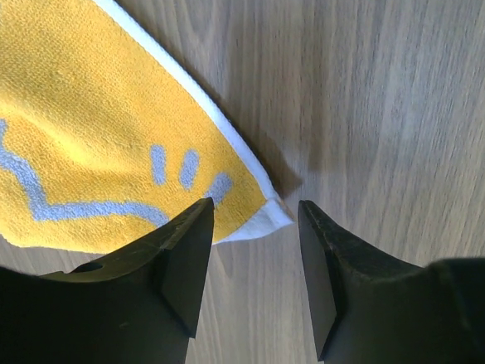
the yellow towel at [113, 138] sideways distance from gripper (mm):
left 69
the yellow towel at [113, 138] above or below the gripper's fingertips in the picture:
above
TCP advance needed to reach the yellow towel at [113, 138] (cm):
3.0
